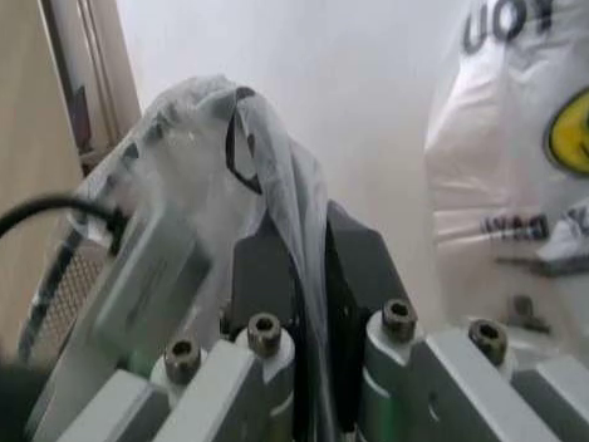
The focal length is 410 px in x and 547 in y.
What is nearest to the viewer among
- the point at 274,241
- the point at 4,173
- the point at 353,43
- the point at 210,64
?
the point at 274,241

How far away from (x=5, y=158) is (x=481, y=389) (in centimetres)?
199.1

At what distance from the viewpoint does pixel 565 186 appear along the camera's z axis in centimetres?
36.7

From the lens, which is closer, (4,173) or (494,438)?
(494,438)

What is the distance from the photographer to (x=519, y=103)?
374 millimetres

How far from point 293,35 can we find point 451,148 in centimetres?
25.8

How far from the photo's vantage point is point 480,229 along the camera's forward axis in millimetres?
410

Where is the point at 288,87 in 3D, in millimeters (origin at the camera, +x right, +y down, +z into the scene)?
(-11, -146, 594)

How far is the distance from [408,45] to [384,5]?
46mm

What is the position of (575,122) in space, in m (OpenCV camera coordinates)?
(0.233, -0.062, 0.361)

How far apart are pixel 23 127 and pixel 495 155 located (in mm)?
1913

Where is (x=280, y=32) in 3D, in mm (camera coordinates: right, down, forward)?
(-21, -202, 581)

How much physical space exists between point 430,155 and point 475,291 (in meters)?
0.113

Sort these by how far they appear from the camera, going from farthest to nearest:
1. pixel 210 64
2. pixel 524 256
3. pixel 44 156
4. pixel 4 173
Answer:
pixel 44 156 > pixel 4 173 > pixel 210 64 > pixel 524 256

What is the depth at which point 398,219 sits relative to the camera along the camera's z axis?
52.6 cm

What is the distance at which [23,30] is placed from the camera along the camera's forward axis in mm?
1660

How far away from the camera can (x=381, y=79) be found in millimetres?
502

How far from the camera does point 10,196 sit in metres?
1.631

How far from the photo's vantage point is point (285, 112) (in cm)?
60.7

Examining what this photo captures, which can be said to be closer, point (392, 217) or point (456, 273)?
point (456, 273)

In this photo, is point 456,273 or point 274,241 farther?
point 456,273

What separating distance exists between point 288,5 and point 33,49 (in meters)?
1.676

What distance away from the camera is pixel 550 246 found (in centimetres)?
37.5
